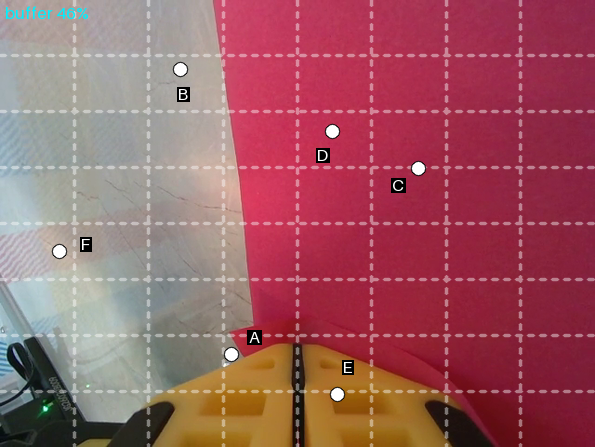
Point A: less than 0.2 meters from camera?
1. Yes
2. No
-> 1
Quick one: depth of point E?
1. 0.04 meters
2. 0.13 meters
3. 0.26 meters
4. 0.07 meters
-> 4
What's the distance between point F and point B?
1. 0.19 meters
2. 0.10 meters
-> 1
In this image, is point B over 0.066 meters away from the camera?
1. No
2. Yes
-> 2
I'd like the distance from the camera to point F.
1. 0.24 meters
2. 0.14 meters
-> 1
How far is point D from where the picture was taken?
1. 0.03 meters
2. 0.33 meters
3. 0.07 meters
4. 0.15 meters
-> 3
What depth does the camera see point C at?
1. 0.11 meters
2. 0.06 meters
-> 2
